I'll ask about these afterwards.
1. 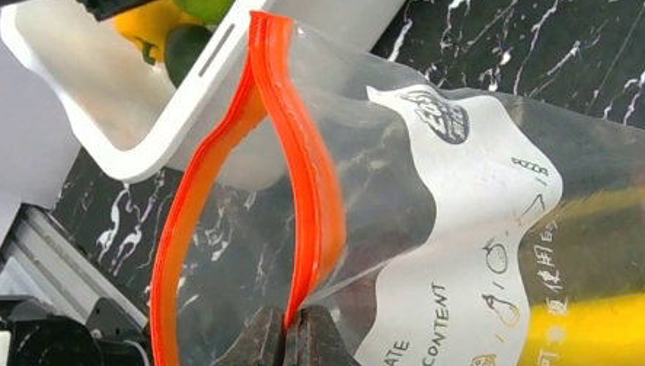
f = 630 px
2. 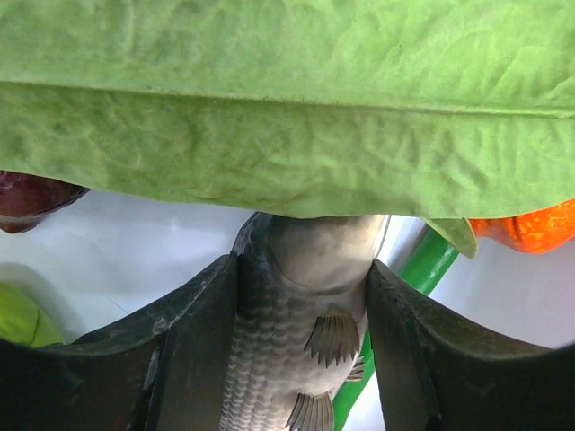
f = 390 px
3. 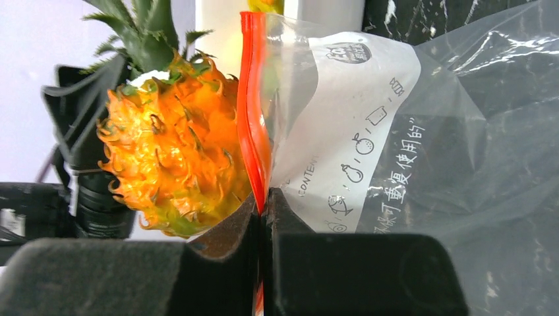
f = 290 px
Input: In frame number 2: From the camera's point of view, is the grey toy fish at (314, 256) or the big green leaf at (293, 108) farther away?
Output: That's the grey toy fish.
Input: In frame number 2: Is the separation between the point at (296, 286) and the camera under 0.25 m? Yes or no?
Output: Yes.
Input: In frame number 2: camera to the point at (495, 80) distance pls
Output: Close to 0.081 m.
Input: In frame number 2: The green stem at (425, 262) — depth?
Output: Close to 0.161 m.
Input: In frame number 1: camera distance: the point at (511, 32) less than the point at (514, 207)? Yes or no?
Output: No.
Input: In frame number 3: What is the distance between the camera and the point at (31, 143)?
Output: It's roughly 0.505 m from the lens.
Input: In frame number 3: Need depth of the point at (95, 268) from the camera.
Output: That's 0.032 m.
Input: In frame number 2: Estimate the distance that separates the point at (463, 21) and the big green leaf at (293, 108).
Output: The distance is about 0.039 m.
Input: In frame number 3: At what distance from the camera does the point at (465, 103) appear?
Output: The depth is 0.289 m.
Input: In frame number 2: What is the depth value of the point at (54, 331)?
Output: 0.138 m.
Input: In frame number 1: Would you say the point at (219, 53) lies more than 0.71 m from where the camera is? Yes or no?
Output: No.
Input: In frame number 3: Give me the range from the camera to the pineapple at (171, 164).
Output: It's roughly 0.147 m from the lens.
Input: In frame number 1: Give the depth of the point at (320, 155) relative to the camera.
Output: Approximately 0.155 m.
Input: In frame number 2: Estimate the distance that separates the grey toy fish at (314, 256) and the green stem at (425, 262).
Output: ~0.065 m
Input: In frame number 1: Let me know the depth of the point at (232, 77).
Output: Depth: 0.401 m.
